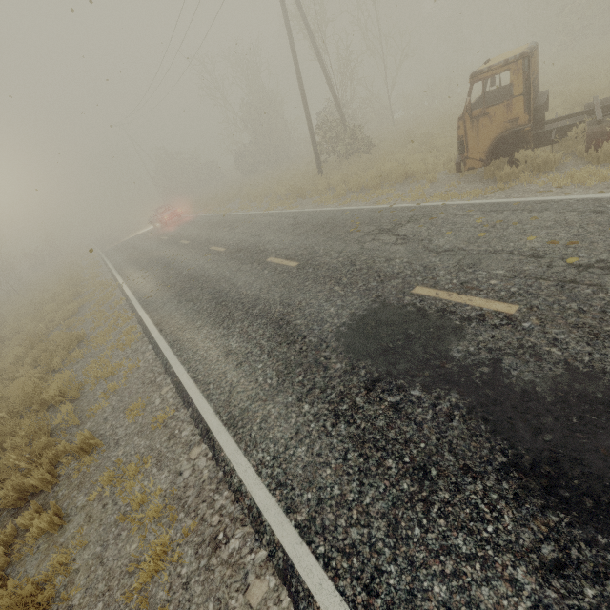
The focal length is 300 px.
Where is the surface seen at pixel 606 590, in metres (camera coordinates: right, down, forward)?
(1.84, 1.74, 1.86)

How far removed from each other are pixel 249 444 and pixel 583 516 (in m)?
3.18

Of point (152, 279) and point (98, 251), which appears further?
point (98, 251)

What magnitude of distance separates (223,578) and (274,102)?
3420 centimetres

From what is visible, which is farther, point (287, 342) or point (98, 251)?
point (98, 251)

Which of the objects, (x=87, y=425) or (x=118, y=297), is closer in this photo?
(x=87, y=425)

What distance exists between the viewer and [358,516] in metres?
2.72

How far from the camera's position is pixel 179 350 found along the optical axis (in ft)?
21.8

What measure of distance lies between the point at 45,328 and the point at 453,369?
51.6 feet

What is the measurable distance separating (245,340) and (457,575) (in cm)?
445

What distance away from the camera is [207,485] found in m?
3.79

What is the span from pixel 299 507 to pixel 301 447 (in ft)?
2.03

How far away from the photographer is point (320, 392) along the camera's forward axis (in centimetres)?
404

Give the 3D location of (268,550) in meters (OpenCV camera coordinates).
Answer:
(-0.35, 2.33, 2.89)

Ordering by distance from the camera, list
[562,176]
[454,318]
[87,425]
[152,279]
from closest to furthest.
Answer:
1. [454,318]
2. [87,425]
3. [562,176]
4. [152,279]

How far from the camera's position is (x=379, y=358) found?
4078mm

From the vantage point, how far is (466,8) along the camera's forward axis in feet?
99.7

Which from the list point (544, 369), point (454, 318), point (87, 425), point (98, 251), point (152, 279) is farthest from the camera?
point (98, 251)

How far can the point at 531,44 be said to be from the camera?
24.6 feet

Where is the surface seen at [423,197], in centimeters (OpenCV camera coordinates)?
(348, -314, 894)

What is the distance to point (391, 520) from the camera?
8.51 ft
